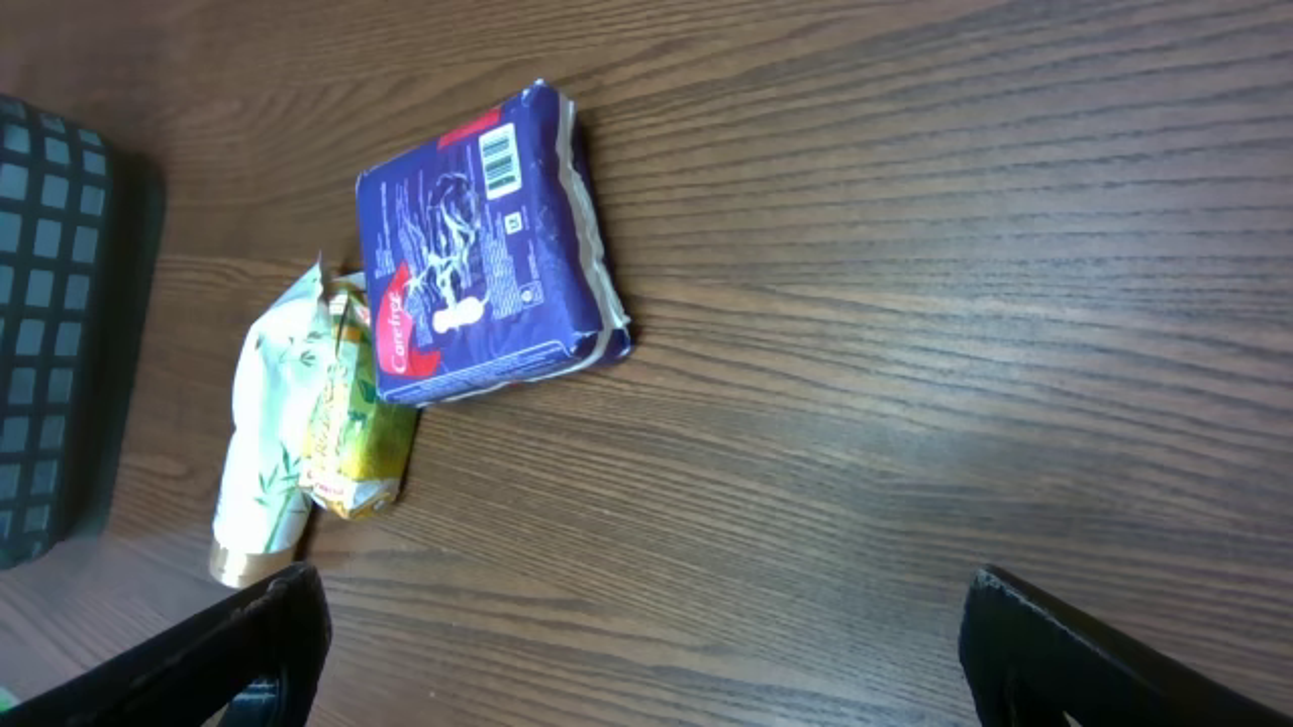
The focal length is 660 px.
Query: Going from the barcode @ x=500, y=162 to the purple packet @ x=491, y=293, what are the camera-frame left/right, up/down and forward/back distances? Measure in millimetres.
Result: Left: 3 millimetres, down: 60 millimetres, back: 2 millimetres.
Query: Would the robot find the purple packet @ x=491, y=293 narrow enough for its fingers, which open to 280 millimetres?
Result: Yes.
